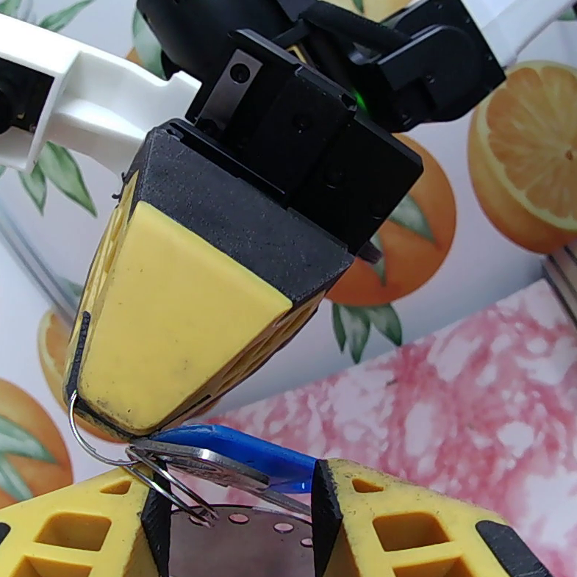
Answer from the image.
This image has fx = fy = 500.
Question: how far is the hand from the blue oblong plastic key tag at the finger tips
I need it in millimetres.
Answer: ~15 mm

